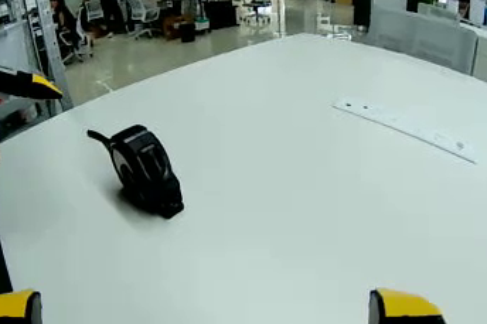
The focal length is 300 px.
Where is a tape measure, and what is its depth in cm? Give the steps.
Position in the image: (143, 171)
Opposite edges: (119, 132), (174, 214)
Size in pixels = √((174 - 119)² + (214 - 132)²) = 99 px
True size ≈ 11.1 cm
Depth = focal length × true size / size in pixels = 300 × 11.1 / 99 = 33.6 cm
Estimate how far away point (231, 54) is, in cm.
88.4
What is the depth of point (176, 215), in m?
0.330
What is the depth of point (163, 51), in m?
3.923
